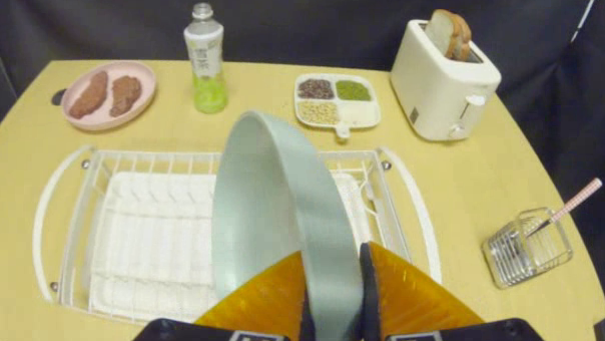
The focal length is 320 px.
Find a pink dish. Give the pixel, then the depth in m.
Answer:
(108, 95), 0.587 m

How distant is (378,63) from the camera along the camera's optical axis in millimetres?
803

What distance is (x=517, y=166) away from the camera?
545mm

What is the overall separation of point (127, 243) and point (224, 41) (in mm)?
592

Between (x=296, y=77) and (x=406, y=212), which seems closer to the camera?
(x=406, y=212)

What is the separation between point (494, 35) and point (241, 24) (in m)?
0.700

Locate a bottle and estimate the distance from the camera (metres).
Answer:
(206, 58), 0.492 metres

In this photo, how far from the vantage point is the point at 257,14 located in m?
0.677

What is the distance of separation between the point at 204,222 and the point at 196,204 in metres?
0.036

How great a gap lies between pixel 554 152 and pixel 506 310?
79.5cm

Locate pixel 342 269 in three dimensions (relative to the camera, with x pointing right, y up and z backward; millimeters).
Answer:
(13, -41, -110)

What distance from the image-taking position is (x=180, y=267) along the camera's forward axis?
380 millimetres

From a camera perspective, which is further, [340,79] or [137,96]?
[340,79]

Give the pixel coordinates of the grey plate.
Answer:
[276, 214]

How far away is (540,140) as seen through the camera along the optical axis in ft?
2.988

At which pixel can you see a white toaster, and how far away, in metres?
(442, 83), 0.482 metres

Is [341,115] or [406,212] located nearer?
[406,212]

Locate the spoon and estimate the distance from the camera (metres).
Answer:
[569, 206], 0.311 metres

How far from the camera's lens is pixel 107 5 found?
0.599 metres

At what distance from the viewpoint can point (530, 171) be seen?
54.0cm

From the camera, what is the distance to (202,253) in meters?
0.397

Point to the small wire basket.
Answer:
(525,249)

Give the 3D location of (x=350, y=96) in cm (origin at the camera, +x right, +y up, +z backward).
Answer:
(9.5, 16.9, -63.1)
